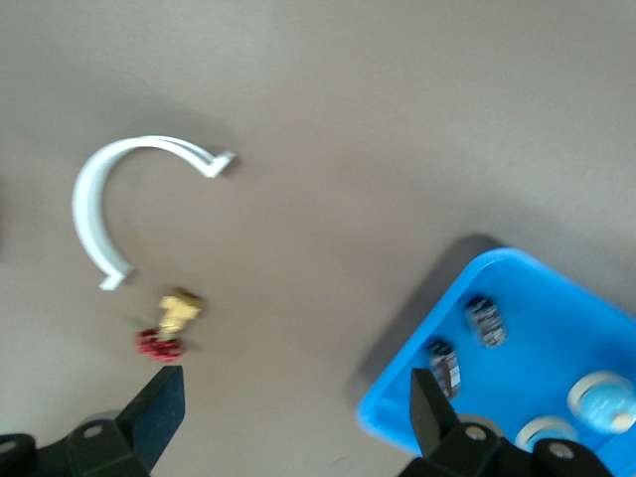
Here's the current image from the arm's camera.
lens-to-tray seen at (541, 328) distance (centimeters) = 42.2
lens-to-pixel (26, 93) distance (centimeters) = 36.1
lens-to-capacitors seen at (484, 321) distance (centimeters) = 39.7
lens-to-red handle seen at (172, 324) distance (centimeters) = 40.9
lens-to-pixel (43, 160) distance (centimeters) = 38.3
